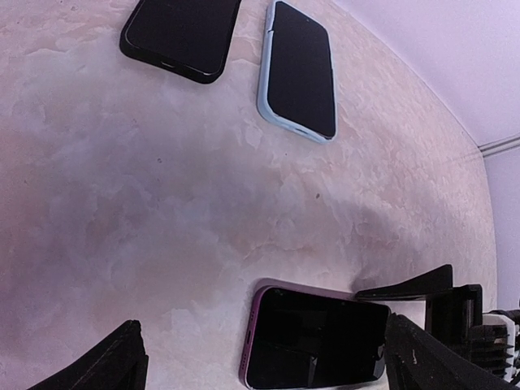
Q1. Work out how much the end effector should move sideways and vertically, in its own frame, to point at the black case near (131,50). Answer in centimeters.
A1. The gripper should go 8.3 cm left and 10.2 cm up.

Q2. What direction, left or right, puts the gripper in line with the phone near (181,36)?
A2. It's left for the phone near (181,36).

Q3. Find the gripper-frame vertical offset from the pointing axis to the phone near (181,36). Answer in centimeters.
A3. The gripper's vertical error to the phone near (181,36), expressed in its own frame, is 10.9 cm up.

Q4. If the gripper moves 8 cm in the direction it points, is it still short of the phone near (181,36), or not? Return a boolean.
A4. true

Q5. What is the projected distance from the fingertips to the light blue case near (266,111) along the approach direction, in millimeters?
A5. 146 mm.

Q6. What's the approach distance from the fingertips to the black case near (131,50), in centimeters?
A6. Close to 11.6 cm.

